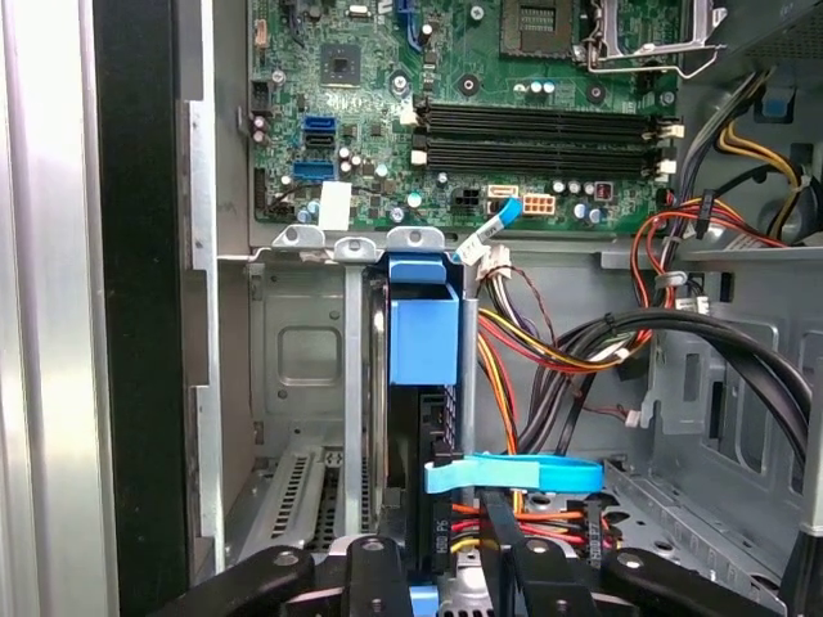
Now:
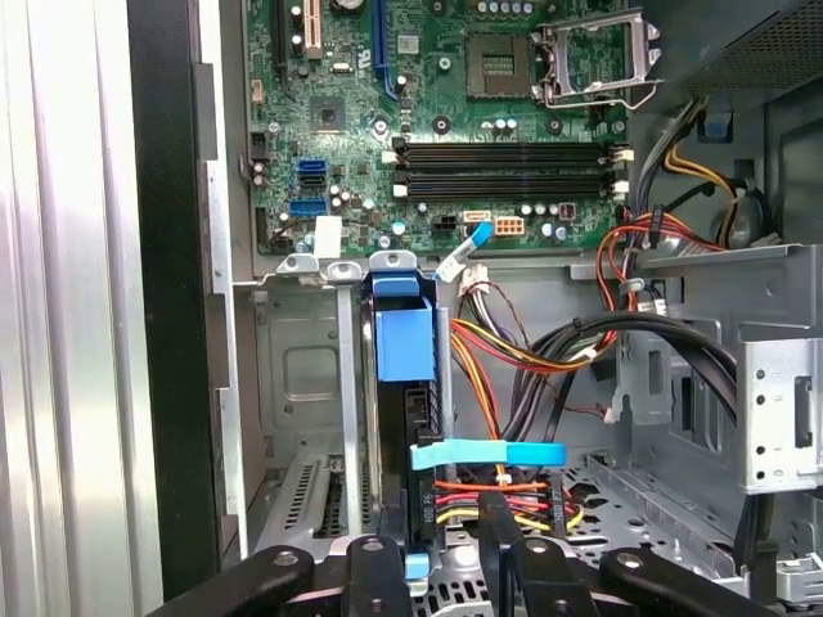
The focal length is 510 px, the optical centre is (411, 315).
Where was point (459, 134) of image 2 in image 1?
[488, 96]
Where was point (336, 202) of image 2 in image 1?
[345, 167]
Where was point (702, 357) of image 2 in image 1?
[755, 367]
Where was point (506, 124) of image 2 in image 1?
[541, 87]
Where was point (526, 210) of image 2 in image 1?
[559, 187]
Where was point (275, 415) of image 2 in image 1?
[267, 400]
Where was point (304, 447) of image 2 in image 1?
[297, 437]
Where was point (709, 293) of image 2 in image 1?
[765, 294]
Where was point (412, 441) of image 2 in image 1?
[426, 457]
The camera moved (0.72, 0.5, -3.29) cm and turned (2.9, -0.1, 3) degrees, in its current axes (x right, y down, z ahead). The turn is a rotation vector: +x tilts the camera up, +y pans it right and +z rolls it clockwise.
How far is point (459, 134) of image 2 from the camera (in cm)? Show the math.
In image 1: (488, 96)
Lens distortion: small
Without the rotation = (488, 96) rotated by (-2.9, 0.1, -3) degrees = (477, 122)
Shift in x = 477 − 459 = 18 px
Pixels from centre = 477 − 411 = 66 px
Depth = (focal length × move right − pixels from centre × move ahead) / shift = (510 × 0.72 − 66 × (-3.29)) / 18 = (367.2 − (-217.14)) / 18 = 584.34 / 18 = 32.5 cm
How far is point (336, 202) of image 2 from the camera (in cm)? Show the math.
In image 1: (345, 167)
Lens distortion: small
Without the rotation = (345, 167) rotated by (-2.9, 0.1, -3) degrees = (340, 198)
Shift in x = 340 − 336 = 4 px, too small to triangulate
Estimated depth ≈ 31.8 cm
